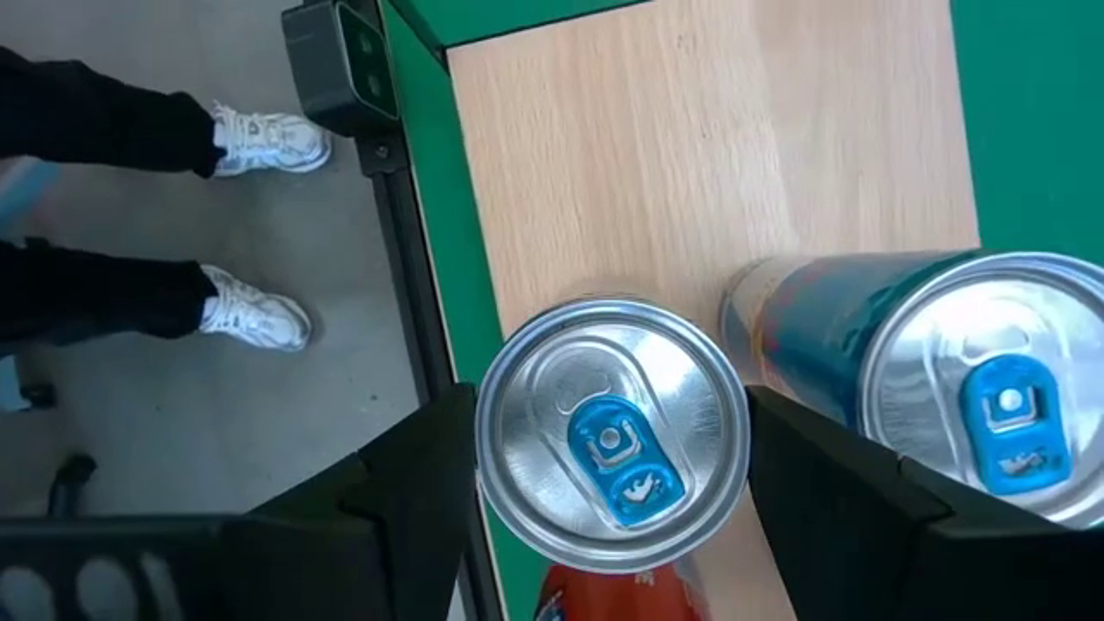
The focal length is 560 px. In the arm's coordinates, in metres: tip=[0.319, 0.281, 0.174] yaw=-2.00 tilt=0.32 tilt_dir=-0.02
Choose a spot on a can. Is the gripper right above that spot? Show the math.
Can: pixel (614, 440)
Going straight down, the gripper lands at: (610, 408)
Offset right in the picture ~ 0.002 m
Offset up in the picture ~ 0.000 m
Picture right, in the arm's axes = (cos(yaw), sin(yaw)) = (cos(-2.00), sin(-2.00)) = (-0.416, -0.909)
Picture up, in the arm's axes = (-sin(yaw), cos(yaw)) = (0.909, -0.416)
Move = offset right * picture right + offset up * picture up = 0.002 * (-0.416, -0.909) + 0.000 * (0.909, -0.416) = (-0.001, -0.002) m
Goal = tip + move = (0.319, 0.281) + (-0.001, -0.002) = (0.318, 0.279) m
Distance to move = sqrt((-0.001)**2 + (-0.002)**2) = 0.002 m
Lined up (within 0.02 m)? 0.002 < 0.02, so yes
